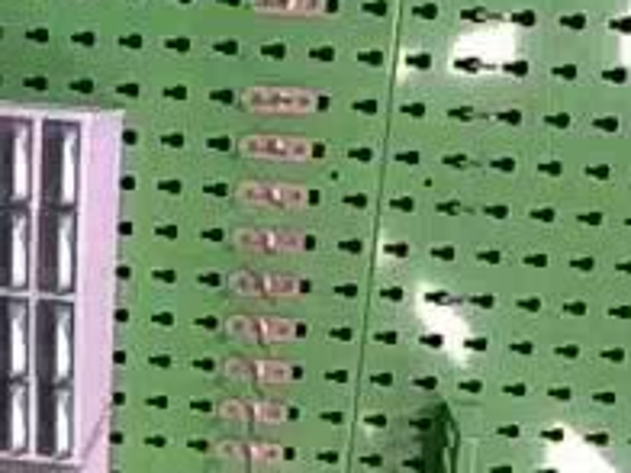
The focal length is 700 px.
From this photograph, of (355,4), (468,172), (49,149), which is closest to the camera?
(49,149)

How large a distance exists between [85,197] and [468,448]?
0.46m

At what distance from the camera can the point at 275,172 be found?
29.13 inches

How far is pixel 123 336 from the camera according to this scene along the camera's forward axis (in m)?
0.76

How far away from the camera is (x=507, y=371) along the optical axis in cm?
80.8

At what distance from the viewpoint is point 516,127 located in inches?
29.59

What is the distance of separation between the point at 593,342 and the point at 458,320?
149mm

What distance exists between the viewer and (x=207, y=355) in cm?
77.4

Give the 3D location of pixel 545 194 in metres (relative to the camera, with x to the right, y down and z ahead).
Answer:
(0.237, -0.045, 0.770)

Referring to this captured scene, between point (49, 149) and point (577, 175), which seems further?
point (577, 175)

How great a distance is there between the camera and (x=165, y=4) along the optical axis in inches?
27.35

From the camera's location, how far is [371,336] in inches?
30.95

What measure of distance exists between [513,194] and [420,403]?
25.2 centimetres

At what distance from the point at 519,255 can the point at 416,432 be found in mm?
229

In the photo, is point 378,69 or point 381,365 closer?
point 378,69

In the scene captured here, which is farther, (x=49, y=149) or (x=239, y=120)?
(x=239, y=120)

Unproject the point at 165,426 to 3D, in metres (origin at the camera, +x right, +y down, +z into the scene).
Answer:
(-0.173, 0.219, 0.787)

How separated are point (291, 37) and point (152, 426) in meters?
0.46

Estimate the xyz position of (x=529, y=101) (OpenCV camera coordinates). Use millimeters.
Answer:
(216, -139, 748)

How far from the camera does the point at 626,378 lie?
821 millimetres

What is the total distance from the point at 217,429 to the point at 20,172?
386 millimetres

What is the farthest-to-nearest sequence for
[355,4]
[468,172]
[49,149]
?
[468,172] > [355,4] > [49,149]

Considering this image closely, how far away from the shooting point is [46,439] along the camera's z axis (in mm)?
624
